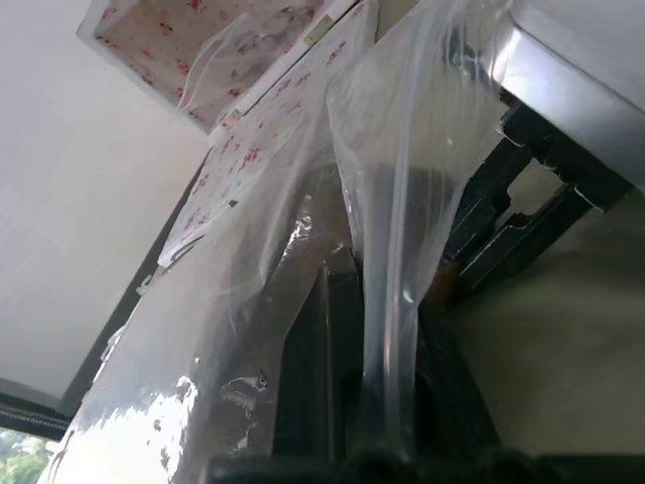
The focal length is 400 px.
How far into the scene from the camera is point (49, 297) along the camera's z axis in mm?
544

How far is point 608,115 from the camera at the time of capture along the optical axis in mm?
78

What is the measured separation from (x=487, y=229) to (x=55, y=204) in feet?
2.018

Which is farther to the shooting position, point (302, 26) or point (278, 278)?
point (302, 26)

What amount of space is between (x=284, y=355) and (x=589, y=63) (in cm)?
8.1

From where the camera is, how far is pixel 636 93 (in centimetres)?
7.4

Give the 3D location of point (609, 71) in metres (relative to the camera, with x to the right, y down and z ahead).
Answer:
(0.056, -0.033, 0.075)

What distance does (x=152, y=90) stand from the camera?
0.489 m

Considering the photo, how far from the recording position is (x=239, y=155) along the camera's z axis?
14.47 inches

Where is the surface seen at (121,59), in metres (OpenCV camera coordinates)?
(-0.245, -0.222, 0.476)

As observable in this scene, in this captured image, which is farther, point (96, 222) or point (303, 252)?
point (96, 222)

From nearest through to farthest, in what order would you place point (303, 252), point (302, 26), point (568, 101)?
point (568, 101)
point (303, 252)
point (302, 26)

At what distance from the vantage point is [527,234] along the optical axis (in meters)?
0.113

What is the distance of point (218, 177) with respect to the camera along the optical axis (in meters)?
0.387

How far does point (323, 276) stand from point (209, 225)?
23.6cm

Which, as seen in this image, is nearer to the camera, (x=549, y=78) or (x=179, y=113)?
(x=549, y=78)

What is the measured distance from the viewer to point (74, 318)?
1.820 ft

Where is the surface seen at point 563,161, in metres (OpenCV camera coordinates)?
(0.057, -0.019, 0.092)

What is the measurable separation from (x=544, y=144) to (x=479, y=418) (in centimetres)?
6.6

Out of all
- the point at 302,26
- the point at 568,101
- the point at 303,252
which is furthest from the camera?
the point at 302,26

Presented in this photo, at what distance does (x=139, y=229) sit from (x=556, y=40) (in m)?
0.614

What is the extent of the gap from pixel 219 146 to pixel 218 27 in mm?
197

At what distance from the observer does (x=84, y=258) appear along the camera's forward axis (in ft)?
1.857
